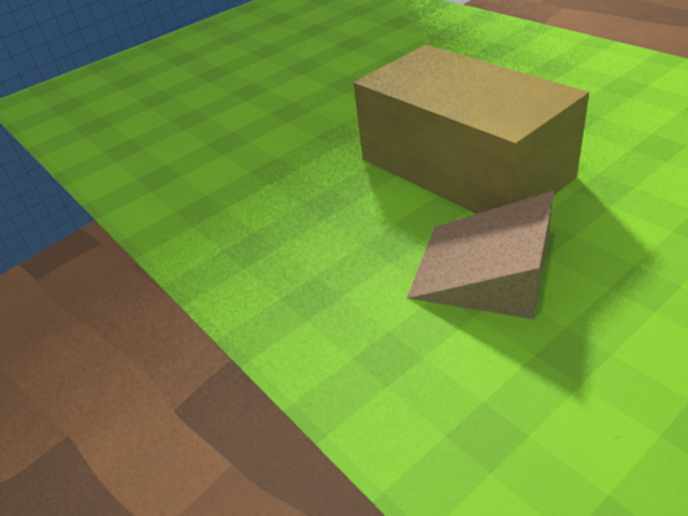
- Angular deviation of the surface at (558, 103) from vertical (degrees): 90
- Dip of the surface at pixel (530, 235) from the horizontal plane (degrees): 28
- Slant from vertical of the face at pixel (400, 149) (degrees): 0
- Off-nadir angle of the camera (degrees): 49
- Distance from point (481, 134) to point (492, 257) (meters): 0.06
